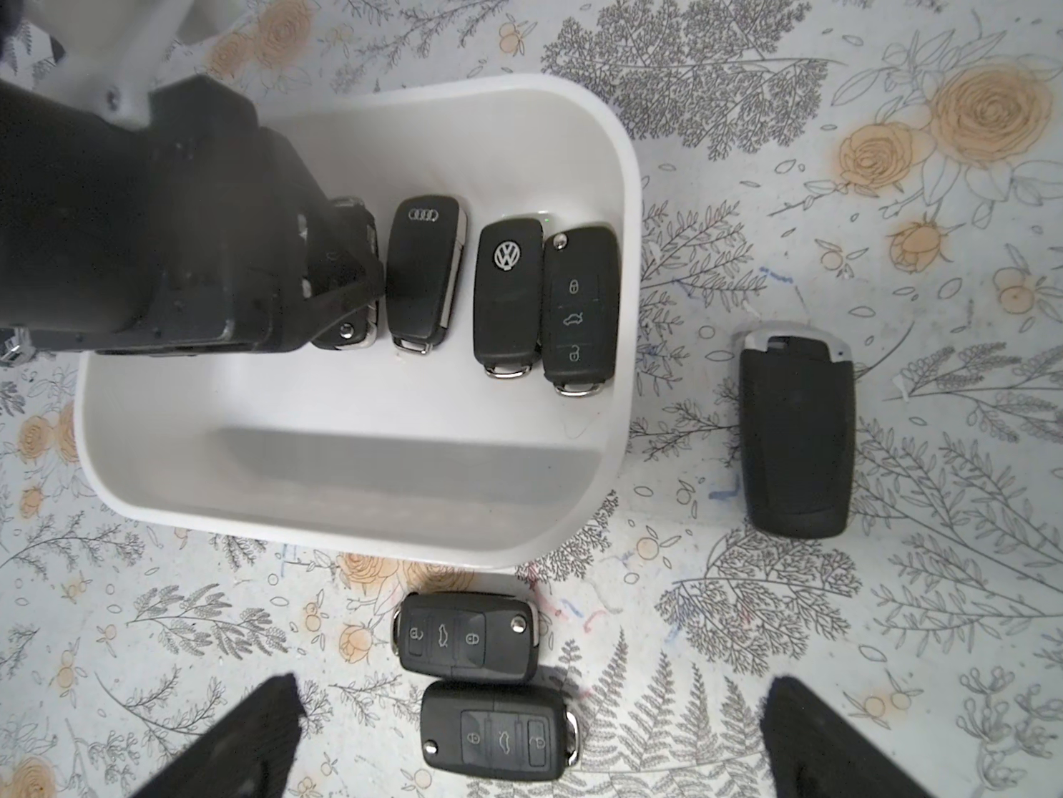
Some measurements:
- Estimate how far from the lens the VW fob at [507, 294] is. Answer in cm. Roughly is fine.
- ~21 centimeters
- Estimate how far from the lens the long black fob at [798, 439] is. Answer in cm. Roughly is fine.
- ~18 centimeters
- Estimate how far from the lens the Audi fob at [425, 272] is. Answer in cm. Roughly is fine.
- ~23 centimeters
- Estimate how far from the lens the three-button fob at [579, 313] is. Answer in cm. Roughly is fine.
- ~20 centimeters
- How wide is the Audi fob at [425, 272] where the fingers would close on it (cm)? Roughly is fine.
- ~4 centimeters
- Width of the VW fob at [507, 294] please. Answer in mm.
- ~31 millimeters
